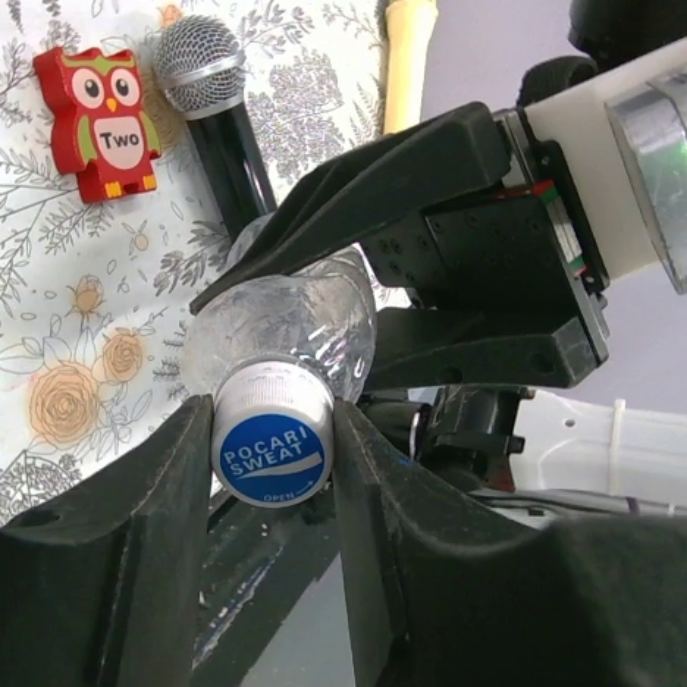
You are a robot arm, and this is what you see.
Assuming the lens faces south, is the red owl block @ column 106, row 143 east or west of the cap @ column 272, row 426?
East

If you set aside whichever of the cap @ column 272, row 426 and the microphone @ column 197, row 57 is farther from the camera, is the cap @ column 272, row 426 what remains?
Yes

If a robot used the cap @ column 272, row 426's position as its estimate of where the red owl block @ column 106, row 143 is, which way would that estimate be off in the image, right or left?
Right

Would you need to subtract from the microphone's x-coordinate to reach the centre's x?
No

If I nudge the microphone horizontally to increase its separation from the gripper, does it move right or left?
Left

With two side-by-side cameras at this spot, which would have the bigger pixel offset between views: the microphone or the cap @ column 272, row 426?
The cap

